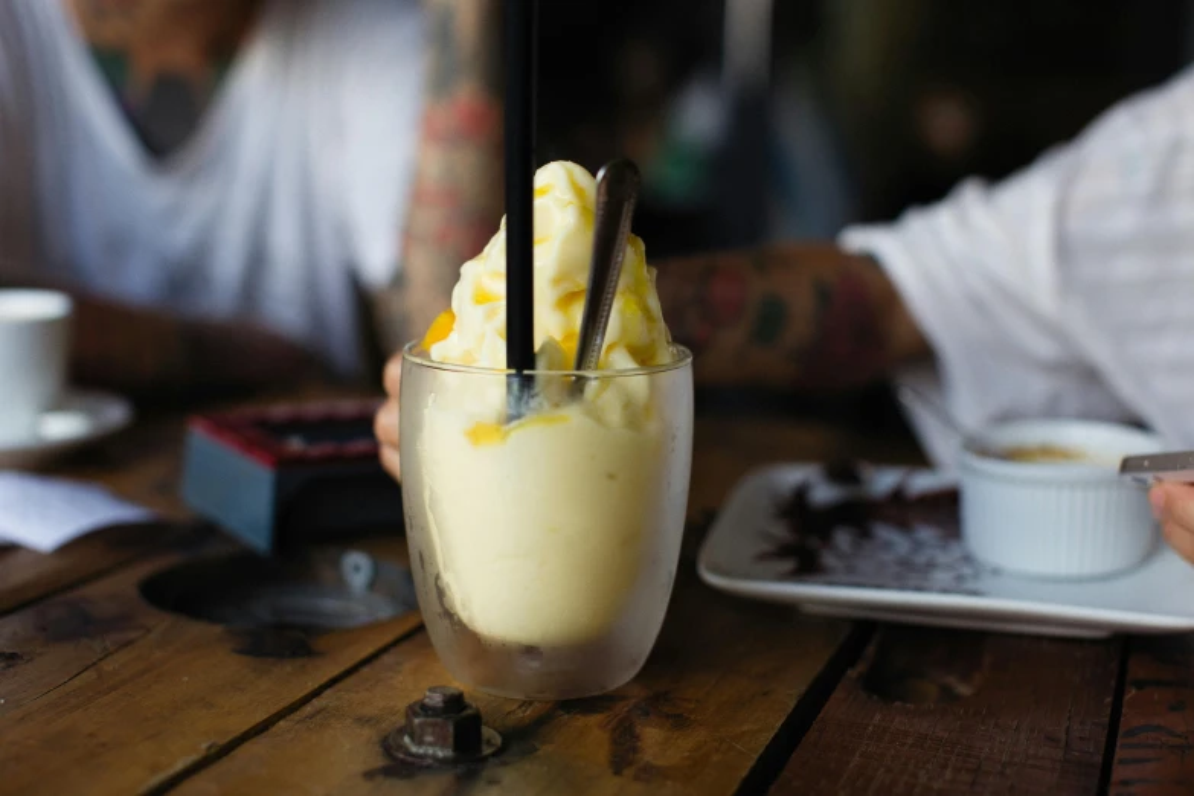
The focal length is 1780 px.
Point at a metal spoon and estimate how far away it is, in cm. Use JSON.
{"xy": [606, 258], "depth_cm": 55.2}
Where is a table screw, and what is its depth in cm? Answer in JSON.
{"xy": [442, 731], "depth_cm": 55.1}
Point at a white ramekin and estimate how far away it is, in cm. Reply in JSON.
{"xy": [1057, 500], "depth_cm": 70.0}
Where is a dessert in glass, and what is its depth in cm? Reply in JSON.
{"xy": [548, 475], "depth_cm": 55.8}
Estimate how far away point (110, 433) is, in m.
0.906
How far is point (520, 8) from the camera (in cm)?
54.2
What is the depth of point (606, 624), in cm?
58.5
